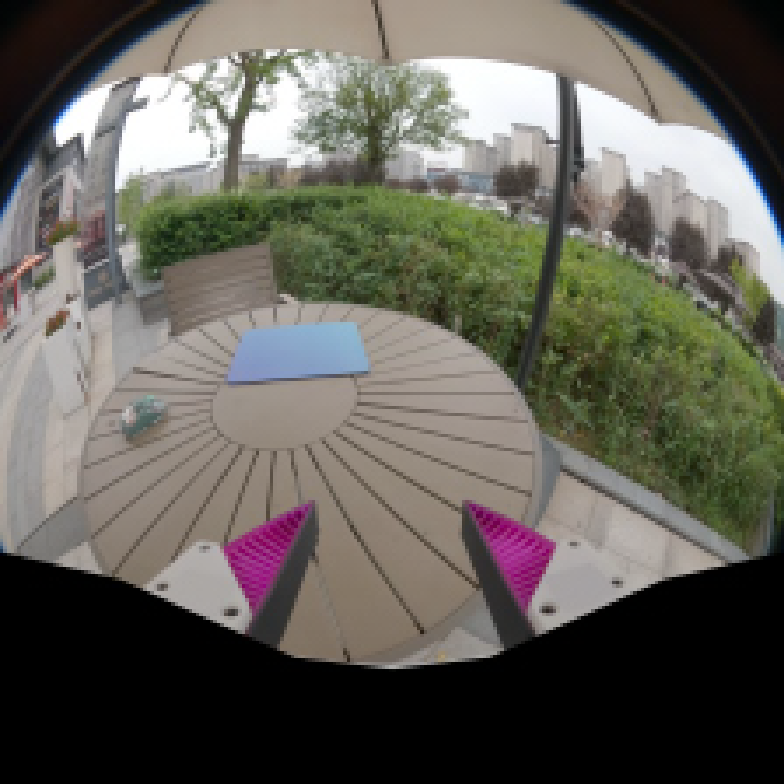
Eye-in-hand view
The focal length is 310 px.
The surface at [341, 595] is 0.00 m above the tabletop.
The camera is 0.29 m above the tabletop.
